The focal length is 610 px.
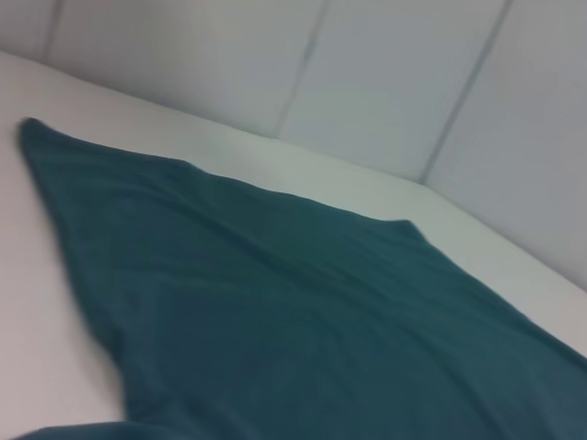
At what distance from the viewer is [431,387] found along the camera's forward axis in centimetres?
45.0

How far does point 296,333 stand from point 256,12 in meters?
0.703

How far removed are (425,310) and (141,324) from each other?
0.324 m

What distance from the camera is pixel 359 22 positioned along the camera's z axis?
1.096 meters

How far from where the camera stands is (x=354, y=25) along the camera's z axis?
1.095m

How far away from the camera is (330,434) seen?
0.345m

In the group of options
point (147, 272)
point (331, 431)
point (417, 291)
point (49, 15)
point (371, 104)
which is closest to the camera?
point (331, 431)

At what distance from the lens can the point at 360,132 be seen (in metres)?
1.205

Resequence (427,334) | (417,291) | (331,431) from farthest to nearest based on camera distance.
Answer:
(417,291), (427,334), (331,431)

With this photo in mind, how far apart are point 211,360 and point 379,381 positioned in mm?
129

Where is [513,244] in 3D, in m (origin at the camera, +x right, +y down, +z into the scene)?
(0.408, 0.045, 1.145)

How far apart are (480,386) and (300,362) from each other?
16.8 cm

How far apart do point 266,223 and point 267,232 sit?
27 mm

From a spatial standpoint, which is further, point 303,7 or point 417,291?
point 303,7

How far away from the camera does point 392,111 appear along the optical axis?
1221 millimetres

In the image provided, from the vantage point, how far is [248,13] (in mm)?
994

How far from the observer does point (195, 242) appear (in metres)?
0.519

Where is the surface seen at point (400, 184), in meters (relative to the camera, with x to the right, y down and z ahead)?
(0.215, -0.071, 1.228)

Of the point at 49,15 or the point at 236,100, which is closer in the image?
the point at 49,15

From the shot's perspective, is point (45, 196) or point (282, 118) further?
point (282, 118)

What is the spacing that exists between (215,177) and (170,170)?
0.217ft

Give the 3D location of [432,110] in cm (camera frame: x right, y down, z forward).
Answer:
(28.8, -22.6, 126.8)

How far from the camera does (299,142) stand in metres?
1.145
